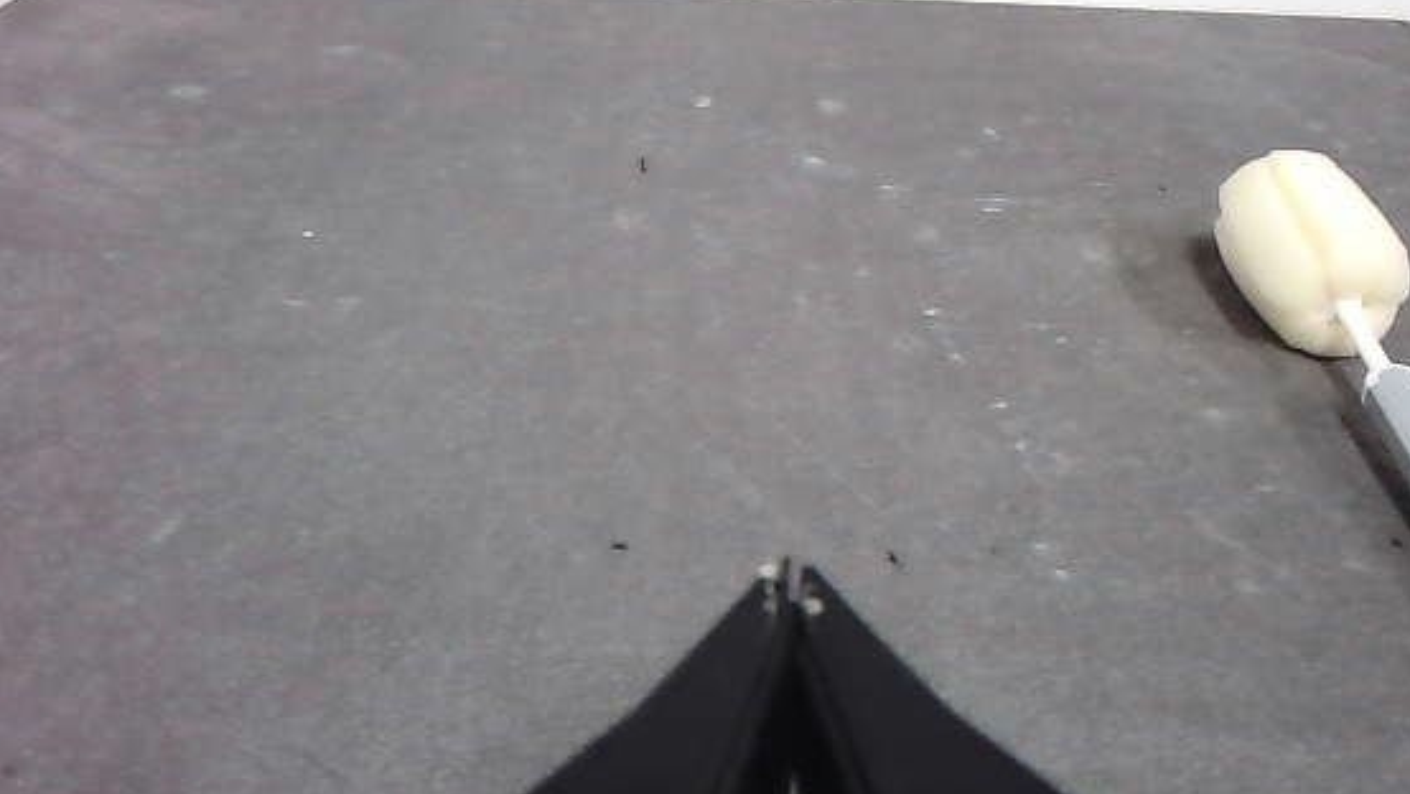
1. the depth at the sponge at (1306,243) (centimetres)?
I'd say 40 centimetres.
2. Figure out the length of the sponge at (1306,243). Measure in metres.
Roughly 0.08 metres.
